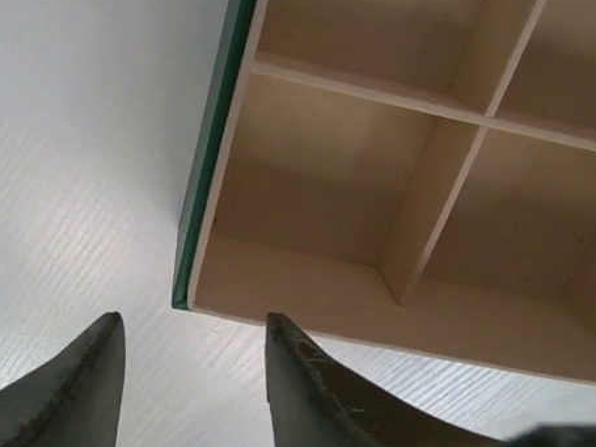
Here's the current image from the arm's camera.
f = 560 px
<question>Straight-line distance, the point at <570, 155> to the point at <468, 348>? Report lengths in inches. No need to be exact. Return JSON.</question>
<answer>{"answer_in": 3}</answer>
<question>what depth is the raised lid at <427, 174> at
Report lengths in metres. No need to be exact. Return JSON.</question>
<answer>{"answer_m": 0.22}</answer>
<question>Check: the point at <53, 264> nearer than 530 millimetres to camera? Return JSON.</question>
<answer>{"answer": true}</answer>
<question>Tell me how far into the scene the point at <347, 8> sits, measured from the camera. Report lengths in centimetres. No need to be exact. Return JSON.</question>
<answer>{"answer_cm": 20}</answer>
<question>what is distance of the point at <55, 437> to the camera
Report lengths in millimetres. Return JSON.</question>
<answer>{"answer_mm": 74}</answer>
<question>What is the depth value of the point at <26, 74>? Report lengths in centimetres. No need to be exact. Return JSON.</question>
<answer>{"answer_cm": 19}</answer>
